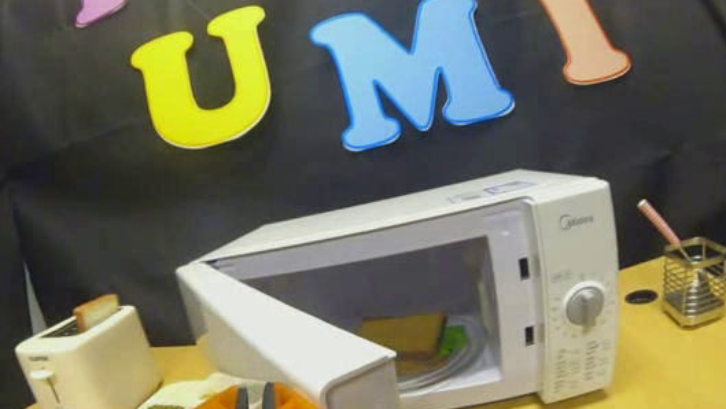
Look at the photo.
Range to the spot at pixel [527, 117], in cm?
79.5 cm
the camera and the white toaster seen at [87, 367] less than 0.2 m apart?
no
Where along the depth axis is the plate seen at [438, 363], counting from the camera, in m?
0.478 m
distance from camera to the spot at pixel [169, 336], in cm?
89.1 cm
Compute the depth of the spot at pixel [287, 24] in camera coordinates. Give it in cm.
84.0 cm
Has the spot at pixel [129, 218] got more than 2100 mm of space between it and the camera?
no
